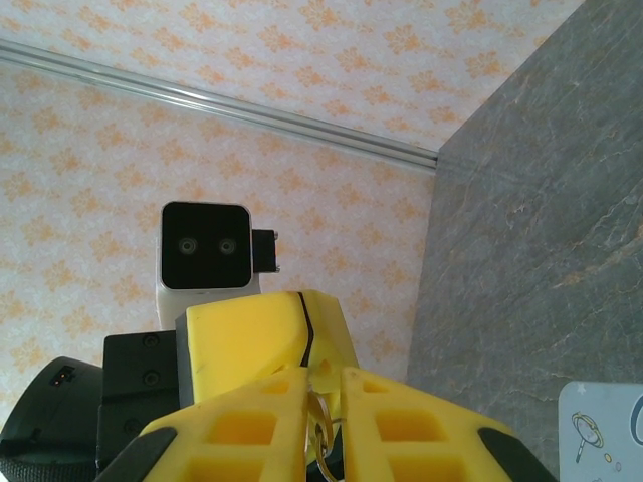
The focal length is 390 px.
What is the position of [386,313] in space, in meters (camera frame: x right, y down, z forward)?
(0.120, 0.151, 0.780)

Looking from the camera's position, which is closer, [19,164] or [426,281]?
[426,281]

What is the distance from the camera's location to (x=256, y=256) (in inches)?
7.67

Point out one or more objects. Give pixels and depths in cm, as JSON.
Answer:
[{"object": "key", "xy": [324, 427], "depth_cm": 11.4}, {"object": "box", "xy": [603, 433], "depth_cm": 19.8}]

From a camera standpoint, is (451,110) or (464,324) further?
(451,110)

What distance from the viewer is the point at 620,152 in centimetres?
32.6

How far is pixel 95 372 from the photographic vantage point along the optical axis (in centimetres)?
21.2

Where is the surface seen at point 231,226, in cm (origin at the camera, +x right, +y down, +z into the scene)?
(-4.6, -0.6, 19.2)

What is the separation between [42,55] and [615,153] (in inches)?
38.13

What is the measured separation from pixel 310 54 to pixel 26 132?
58.5 centimetres

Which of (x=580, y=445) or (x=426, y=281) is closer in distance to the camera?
(x=580, y=445)

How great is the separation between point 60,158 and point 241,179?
1.151 ft

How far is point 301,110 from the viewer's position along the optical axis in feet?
2.611

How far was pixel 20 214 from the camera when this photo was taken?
72.9 cm

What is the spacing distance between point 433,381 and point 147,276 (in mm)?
535

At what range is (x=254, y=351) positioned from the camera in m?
0.098

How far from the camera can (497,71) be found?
573 millimetres

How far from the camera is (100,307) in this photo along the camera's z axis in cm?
71.1
